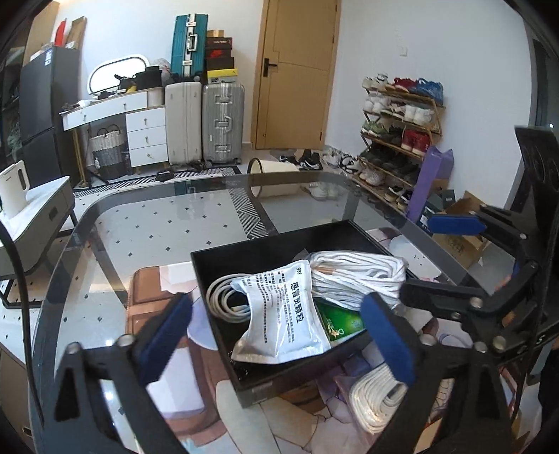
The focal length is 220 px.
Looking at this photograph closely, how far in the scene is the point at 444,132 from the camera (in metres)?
1.138

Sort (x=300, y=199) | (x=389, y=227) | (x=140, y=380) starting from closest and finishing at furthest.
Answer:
(x=140, y=380), (x=389, y=227), (x=300, y=199)

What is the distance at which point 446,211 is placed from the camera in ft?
3.366

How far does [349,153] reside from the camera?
2226mm

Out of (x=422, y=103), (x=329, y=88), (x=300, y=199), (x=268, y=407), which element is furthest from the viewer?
(x=329, y=88)

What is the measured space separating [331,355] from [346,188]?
1.539 feet

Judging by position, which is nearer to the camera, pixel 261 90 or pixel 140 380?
pixel 140 380

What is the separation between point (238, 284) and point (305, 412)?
124 mm

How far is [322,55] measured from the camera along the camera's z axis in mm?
1891

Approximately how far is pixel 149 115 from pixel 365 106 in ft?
5.708

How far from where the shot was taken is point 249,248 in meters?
0.196

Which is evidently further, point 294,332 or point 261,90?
point 261,90

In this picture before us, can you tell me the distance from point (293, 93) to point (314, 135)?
600 millimetres

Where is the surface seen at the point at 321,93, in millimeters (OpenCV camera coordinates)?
(495, -1580, 2190)

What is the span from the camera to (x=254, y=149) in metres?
2.341

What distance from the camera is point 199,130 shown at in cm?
156.7

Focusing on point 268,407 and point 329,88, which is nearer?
point 268,407

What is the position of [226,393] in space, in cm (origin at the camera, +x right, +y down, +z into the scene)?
(-4.4, 13.6, 13.6)

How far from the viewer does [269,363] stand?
128 mm

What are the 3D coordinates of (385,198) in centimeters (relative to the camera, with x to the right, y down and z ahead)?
(83.9, -23.1, 156.5)

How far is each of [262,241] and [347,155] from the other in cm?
207.6

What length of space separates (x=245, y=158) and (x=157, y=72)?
1209mm

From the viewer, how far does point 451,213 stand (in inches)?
39.91
